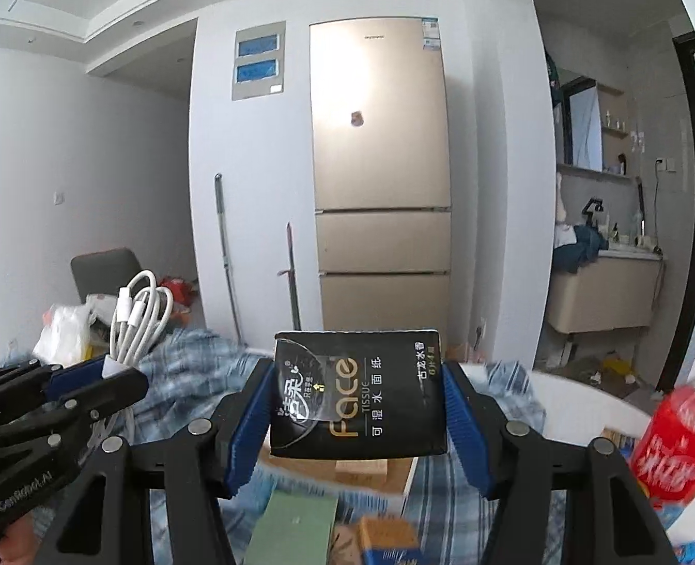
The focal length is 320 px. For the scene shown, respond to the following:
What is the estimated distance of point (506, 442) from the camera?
0.218 feet

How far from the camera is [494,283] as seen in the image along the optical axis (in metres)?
1.368

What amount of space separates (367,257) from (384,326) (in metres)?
0.300

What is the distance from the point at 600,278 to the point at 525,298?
415 mm

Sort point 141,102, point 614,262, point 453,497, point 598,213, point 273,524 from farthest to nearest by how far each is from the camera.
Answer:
point 141,102 → point 598,213 → point 614,262 → point 453,497 → point 273,524

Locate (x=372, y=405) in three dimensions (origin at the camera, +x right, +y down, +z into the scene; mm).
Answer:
(8, 42, 103)

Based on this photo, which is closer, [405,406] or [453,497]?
[405,406]

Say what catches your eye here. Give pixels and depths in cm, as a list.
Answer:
- cardboard box [398, 475]: 30.7 cm
- black tissue pack [359, 395]: 10.4 cm

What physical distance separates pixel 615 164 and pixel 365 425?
2218 millimetres

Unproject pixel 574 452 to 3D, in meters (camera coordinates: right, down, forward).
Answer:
(0.060, 0.045, 0.059)

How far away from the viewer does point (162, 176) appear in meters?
2.953

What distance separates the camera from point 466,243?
5.502 ft

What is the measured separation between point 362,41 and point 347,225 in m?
0.762

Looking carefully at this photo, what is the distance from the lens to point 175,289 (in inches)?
110.54

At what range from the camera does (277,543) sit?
0.669 ft

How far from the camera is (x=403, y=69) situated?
39.46 inches

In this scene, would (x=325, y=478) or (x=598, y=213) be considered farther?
(x=598, y=213)

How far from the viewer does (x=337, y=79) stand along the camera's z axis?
1.046 m
